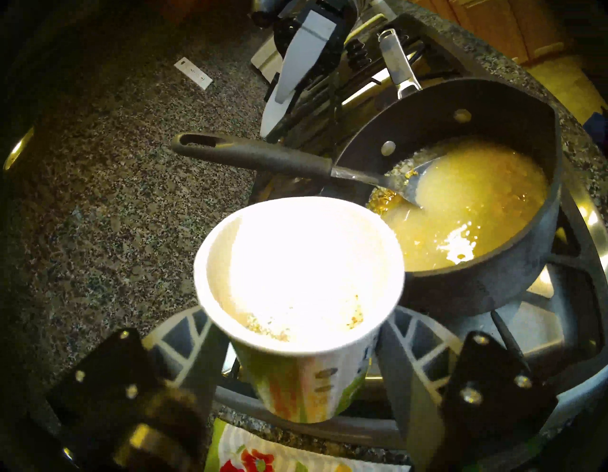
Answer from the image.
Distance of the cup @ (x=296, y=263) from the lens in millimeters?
129
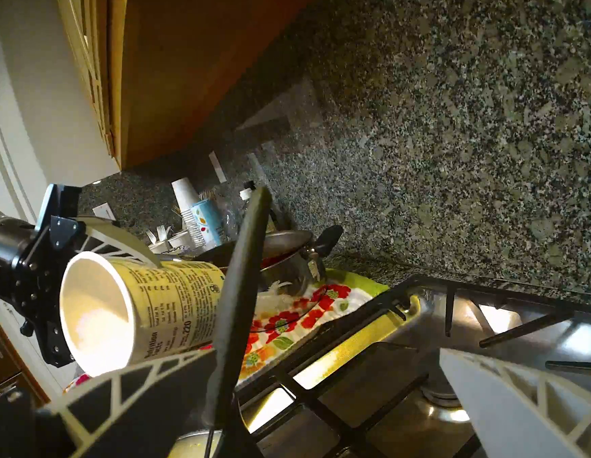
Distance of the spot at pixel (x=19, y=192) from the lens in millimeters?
1417
